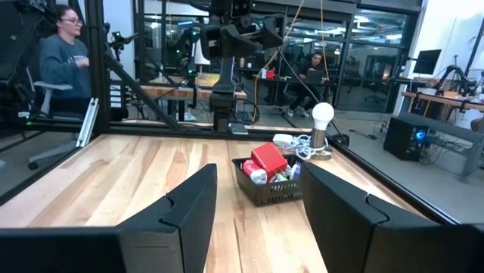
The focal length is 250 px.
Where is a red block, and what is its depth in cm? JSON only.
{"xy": [268, 158], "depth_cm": 45.3}
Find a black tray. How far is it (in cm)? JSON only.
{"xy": [268, 181], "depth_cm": 44.9}
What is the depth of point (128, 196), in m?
0.44
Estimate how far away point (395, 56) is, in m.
4.41
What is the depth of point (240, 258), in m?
0.33
